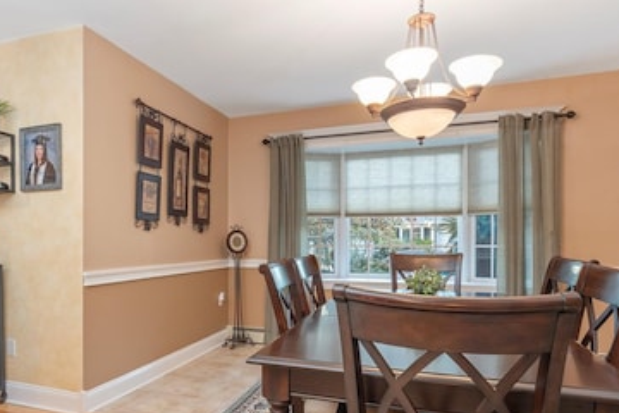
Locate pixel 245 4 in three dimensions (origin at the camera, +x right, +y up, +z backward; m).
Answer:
(-0.42, 1.19, -2.70)

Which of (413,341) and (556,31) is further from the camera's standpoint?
(556,31)

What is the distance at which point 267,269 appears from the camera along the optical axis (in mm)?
1851

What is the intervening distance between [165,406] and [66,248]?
1282 millimetres

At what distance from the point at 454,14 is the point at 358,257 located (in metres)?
2.49

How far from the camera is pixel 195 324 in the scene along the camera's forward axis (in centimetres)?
402

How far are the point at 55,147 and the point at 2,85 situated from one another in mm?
681

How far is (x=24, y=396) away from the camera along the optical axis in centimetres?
256

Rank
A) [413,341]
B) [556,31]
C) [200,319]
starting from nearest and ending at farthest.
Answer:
[413,341], [556,31], [200,319]

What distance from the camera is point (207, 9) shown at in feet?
8.93

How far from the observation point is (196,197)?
13.7ft

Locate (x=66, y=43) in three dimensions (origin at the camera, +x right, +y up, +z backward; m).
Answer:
(-1.64, 1.08, -2.74)

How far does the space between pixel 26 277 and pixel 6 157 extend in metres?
0.86

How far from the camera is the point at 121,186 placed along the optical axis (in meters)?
3.04

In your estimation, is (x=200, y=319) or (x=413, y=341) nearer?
(x=413, y=341)

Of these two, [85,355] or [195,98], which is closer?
[85,355]

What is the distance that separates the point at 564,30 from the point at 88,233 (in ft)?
11.5

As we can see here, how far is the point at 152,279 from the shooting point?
3.38 m

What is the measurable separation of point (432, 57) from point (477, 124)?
7.81 ft

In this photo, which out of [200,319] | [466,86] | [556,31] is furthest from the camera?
[200,319]

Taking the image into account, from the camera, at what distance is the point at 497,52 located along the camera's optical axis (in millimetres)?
3718

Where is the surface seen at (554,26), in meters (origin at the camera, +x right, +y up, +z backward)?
(1.56, 1.15, -3.35)

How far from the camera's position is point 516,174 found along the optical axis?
4.23 metres
